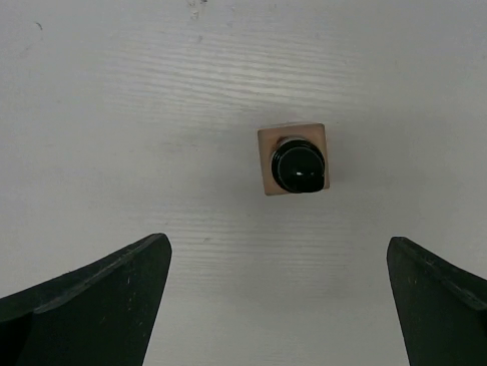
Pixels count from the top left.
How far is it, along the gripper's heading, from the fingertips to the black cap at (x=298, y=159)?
0.9 inches
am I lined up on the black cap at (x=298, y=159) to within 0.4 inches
no
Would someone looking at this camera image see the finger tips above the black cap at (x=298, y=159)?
no
